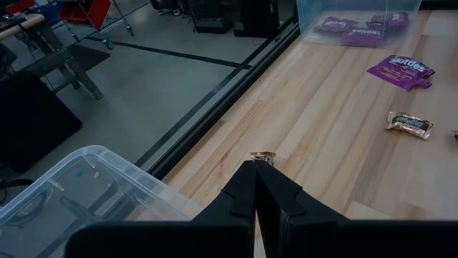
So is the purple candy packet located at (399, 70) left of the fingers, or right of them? right
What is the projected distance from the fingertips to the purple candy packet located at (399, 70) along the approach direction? 313 millimetres
